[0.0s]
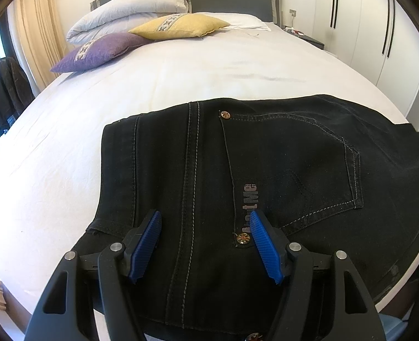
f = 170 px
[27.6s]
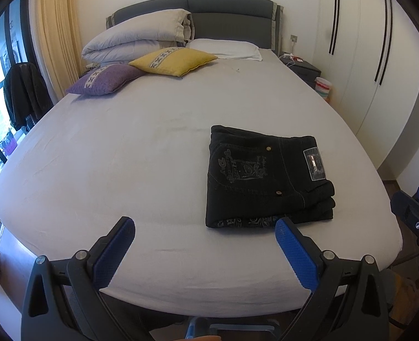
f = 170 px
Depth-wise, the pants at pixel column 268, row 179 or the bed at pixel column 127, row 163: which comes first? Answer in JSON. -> {"value": "pants"}
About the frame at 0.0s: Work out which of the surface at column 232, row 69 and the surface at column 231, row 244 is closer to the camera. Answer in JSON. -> {"value": "surface at column 231, row 244"}
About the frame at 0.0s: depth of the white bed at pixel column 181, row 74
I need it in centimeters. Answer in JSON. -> {"value_cm": 31.6}
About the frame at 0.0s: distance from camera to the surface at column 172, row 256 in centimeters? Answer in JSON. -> {"value_cm": 10.1}
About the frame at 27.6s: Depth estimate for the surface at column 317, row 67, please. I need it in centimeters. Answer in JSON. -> {"value_cm": 144.4}
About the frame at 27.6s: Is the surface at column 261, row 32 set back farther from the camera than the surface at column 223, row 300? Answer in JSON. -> {"value": true}
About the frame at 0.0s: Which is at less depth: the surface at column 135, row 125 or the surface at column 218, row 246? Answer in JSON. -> {"value": "surface at column 218, row 246"}
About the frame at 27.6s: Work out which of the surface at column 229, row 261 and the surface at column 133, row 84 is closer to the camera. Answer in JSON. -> {"value": "surface at column 229, row 261"}
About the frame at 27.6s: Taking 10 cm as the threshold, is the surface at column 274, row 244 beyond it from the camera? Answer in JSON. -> {"value": true}
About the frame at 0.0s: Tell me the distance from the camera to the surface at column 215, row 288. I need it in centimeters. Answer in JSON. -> {"value_cm": 8.8}
